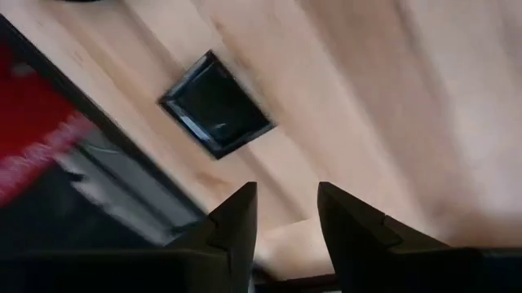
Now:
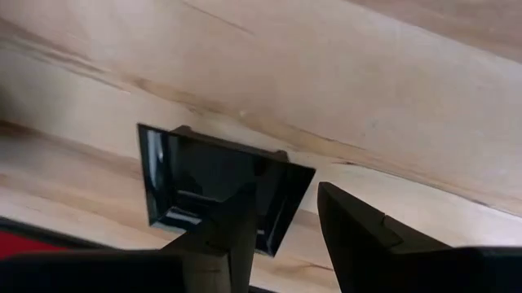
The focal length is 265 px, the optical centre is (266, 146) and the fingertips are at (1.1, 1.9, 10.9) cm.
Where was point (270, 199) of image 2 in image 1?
[240, 127]
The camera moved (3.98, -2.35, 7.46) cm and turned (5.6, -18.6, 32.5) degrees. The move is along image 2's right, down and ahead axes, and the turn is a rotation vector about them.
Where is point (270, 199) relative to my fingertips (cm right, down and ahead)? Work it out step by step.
In image 1: (240, 127)
Lens distortion: small
Corrected for the turn = (240, 127) rotated by (-5.6, 18.6, -32.5) degrees = (324, 145)
Shift in x = 324 - 270 = 54 px
Pixels from centre = 324 - 266 = 58 px
Depth = (focal length * move right - pixels from centre * move ahead) / shift = (265 * 3.98 - 58 * 7.46) / 54 = (1054.7 - 432.68) / 54 = 622.02 / 54 = 11.5 cm
Right of the camera = (x - centre x) * depth / focal length = (270 - 266) * 11.5 / 265 = 0.2 cm
Down from the camera = (y - centre y) * depth / focal length = (199 - 146) * 11.5 / 265 = 2.3 cm
Offset = (right, down, depth) - fingertips = (0.2, 2.3, 11.5) - (1.1, 1.9, 10.9) = (-0.9, 0.4, 0.6) cm
Between the fingers? yes
